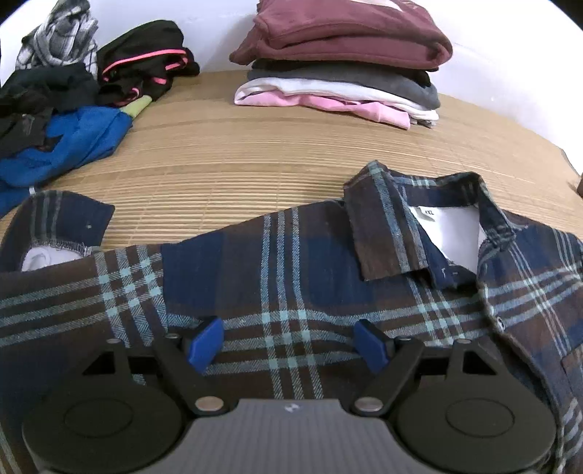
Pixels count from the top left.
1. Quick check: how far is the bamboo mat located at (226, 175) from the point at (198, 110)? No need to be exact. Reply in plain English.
20 cm or so.
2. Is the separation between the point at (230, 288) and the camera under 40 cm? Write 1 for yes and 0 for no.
1
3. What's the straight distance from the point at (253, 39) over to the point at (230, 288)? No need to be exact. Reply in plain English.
approx 37 cm
